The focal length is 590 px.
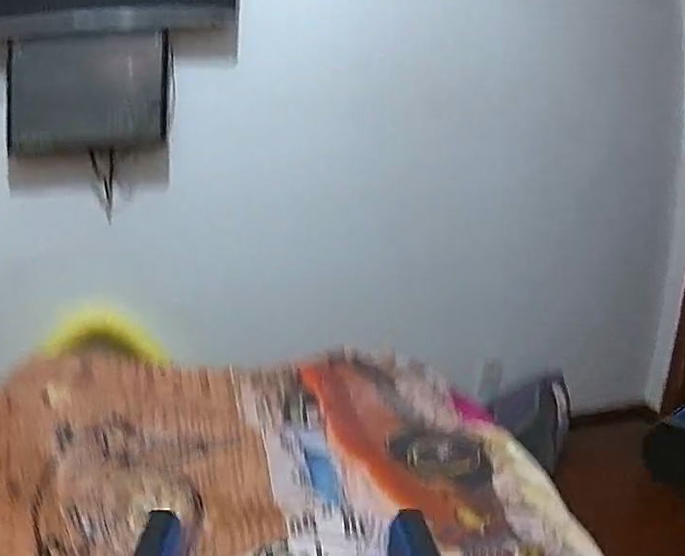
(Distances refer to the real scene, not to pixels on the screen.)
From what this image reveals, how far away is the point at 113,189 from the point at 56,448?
912 millimetres

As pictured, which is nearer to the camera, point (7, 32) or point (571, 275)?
point (7, 32)

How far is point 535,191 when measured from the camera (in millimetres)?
1831

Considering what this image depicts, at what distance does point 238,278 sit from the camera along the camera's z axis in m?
1.566

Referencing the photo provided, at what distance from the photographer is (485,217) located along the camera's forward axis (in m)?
1.785

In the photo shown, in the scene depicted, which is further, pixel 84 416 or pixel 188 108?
pixel 188 108

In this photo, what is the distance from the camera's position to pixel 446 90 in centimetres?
165.8

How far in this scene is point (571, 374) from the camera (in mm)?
2068

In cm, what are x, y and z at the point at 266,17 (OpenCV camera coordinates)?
(-18.3, -69.4, 144.8)

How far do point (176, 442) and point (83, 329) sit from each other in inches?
33.96

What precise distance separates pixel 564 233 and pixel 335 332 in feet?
2.817

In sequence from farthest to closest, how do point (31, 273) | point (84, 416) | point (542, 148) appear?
point (542, 148), point (31, 273), point (84, 416)

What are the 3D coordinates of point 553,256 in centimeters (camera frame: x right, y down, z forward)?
(71.2, -8.9, 191.2)

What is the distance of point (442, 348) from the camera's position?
1838mm

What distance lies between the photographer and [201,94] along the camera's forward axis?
56.43 inches

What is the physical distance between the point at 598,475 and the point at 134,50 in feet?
6.256

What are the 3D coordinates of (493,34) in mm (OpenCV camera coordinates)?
(466, -758, 1669)

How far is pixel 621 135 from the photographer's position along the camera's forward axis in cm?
190.8

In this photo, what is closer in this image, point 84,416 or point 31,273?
point 84,416

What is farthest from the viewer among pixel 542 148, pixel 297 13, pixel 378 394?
pixel 542 148

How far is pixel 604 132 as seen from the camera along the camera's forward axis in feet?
6.175

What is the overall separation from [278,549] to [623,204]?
74.53 inches

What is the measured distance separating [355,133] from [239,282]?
0.515m
